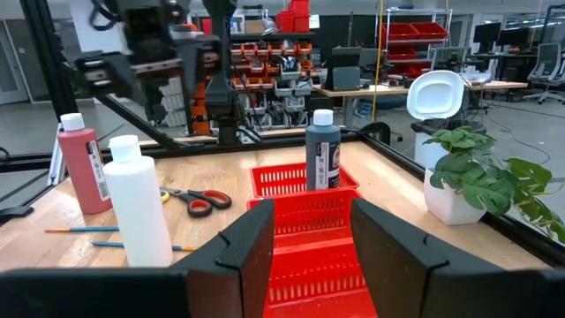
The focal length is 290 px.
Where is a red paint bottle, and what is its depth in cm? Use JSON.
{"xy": [77, 138], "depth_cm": 43.2}
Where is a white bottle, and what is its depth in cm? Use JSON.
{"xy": [130, 173], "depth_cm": 28.8}
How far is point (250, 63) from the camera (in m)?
2.197
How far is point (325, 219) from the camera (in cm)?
40.0
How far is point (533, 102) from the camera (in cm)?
467.9
